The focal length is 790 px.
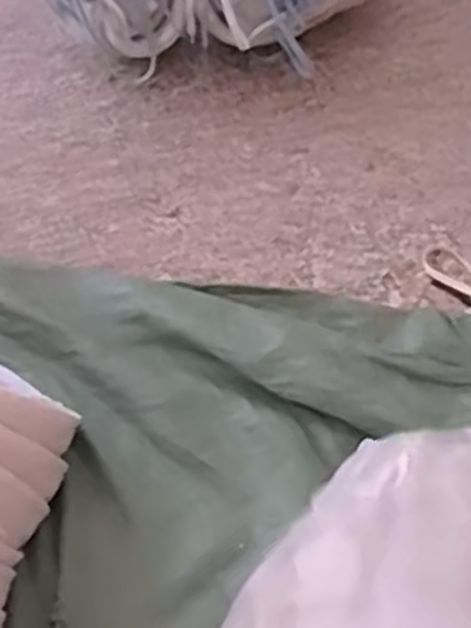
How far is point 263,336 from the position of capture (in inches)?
29.09

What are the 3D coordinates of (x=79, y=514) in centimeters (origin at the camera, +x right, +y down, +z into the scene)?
(-13.4, 17.4, 68.2)

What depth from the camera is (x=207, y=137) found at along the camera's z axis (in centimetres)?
92.1

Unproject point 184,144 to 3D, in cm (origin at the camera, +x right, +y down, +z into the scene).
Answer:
(-5.7, -19.3, 91.8)

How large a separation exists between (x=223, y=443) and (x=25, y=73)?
1.787 ft

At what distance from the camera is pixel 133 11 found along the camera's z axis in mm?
875

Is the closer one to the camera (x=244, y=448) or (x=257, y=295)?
(x=244, y=448)

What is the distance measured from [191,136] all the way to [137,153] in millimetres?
65

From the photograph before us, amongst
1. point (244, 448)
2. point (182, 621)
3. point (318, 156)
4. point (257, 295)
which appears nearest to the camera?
point (182, 621)

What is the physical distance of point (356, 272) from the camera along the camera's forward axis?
81.6 centimetres

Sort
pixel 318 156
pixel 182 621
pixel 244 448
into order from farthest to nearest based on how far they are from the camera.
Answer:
1. pixel 318 156
2. pixel 244 448
3. pixel 182 621

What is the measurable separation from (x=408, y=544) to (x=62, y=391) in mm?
380

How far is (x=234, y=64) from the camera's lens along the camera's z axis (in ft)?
3.25

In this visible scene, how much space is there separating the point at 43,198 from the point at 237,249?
0.22m

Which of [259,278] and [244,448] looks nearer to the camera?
[244,448]

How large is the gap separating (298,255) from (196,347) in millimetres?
162

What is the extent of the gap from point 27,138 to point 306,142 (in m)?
0.32

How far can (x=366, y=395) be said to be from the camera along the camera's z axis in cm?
68.8

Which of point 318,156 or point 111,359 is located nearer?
point 111,359

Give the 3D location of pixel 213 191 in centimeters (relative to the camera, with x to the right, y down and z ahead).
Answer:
(-2.3, -13.3, 87.7)

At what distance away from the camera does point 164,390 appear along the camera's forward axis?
2.407 feet

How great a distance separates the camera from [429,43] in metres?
0.99

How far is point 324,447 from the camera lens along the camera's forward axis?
0.70 metres
